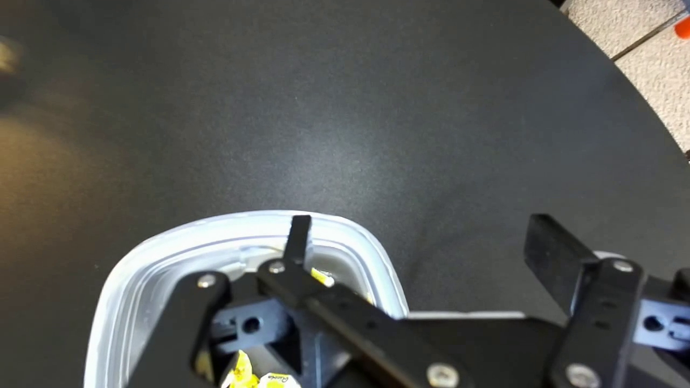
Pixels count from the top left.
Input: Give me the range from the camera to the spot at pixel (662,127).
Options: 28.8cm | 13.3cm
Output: 28.8cm
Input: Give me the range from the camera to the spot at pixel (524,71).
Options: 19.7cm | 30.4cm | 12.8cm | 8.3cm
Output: 30.4cm
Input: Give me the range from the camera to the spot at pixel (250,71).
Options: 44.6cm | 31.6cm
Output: 31.6cm
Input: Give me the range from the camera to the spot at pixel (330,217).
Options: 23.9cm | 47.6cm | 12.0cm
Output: 23.9cm
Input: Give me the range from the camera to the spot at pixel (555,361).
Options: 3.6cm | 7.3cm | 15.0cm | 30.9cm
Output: 7.3cm
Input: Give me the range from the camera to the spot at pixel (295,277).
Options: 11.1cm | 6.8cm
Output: 11.1cm
